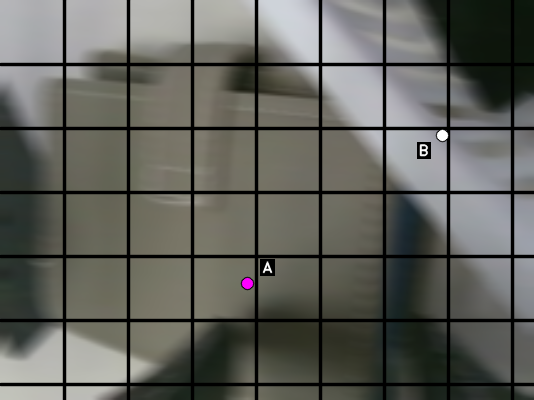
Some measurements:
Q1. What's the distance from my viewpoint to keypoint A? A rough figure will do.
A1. 149 mm

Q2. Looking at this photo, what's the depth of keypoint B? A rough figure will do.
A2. 106 mm

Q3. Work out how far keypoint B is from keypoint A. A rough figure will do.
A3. 61 mm

